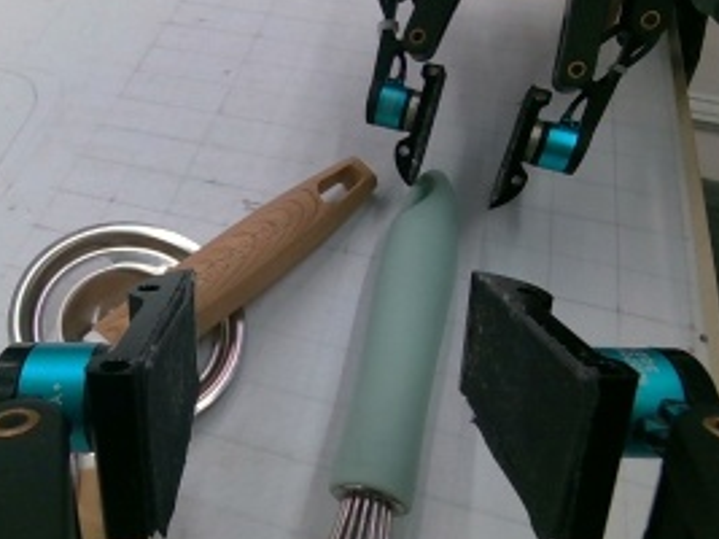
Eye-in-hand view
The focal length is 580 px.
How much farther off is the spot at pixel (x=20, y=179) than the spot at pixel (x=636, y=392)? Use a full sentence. With the spot at pixel (x=636, y=392) set to zero depth, the spot at pixel (x=20, y=179) sits at 14.7 centimetres.
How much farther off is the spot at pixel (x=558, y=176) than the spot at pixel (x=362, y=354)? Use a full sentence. With the spot at pixel (x=362, y=354) set to zero depth, the spot at pixel (x=558, y=176) sits at 7.2 centimetres.
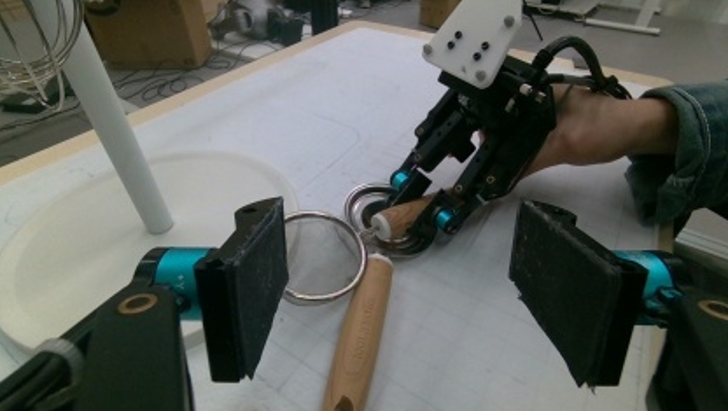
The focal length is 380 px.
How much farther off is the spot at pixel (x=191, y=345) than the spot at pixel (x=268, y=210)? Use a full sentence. With the spot at pixel (x=268, y=210) set to zero depth, the spot at pixel (x=191, y=345) sits at 12.8 centimetres.
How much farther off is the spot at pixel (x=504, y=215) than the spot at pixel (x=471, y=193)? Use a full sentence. With the spot at pixel (x=471, y=193) set to zero depth, the spot at pixel (x=504, y=215) sits at 5.3 centimetres.
